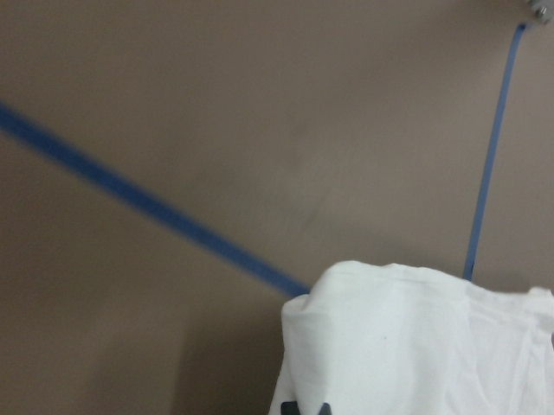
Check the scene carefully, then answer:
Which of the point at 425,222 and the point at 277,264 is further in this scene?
the point at 425,222

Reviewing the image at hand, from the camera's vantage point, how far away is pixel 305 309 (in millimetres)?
181

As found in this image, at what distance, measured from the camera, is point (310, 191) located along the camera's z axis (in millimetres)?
256

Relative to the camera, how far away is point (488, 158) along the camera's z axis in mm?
353

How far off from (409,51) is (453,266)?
175 mm

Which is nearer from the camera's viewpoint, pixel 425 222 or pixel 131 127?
pixel 131 127

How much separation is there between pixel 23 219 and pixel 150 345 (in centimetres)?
8.1

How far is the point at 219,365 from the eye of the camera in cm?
20.8

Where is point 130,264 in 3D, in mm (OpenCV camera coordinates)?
(-71, 26, 195)

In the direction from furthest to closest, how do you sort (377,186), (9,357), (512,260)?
1. (512,260)
2. (377,186)
3. (9,357)

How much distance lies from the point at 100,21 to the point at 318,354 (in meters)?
0.198

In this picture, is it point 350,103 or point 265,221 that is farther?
point 350,103

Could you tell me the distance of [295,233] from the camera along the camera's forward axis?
0.804 ft

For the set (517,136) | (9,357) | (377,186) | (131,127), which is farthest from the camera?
(517,136)

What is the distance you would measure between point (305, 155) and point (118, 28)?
0.128 m

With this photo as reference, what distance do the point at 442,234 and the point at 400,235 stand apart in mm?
44

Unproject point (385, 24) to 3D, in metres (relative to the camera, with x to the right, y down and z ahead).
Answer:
(0.085, -0.146, 0.317)

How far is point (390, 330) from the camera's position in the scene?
8.84 inches

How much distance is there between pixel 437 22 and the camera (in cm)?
35.0

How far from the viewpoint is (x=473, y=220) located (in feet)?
1.079

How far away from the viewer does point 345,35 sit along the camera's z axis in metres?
0.294

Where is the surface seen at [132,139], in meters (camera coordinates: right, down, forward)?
(-0.074, -0.036, 0.206)

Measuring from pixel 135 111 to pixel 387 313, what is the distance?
6.86 inches
